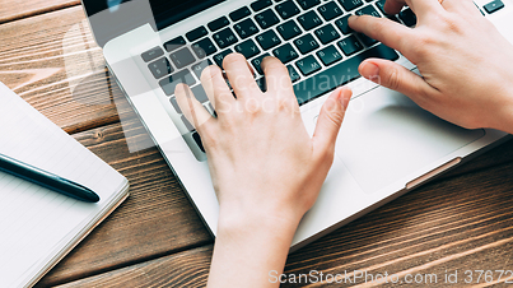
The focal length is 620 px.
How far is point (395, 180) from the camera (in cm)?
44.4
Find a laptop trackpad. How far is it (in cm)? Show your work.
Pixel: (393, 138)
Edges: (337, 143), (484, 131)
Size in pixels = √((484 - 337)² + (143 - 131)²) = 147 px
Actual size ≈ 10.8 cm
Distance = focal length · actual size / size in pixels = 620 · 10.8 / 147 = 45.6 cm
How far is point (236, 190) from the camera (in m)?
0.432
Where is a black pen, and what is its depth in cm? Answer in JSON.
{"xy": [12, 167], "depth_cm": 47.3}
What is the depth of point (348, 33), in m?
0.495
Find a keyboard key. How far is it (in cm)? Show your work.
Pixel: (339, 74)
Edges: (295, 96), (391, 49)
Size in pixels = √((391 - 295)² + (96 - 49)²) = 107 px
Actual size ≈ 8.2 cm
Distance = focal length · actual size / size in pixels = 620 · 8.2 / 107 = 47.5 cm
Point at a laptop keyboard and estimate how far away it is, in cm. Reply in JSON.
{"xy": [317, 21], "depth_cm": 50.0}
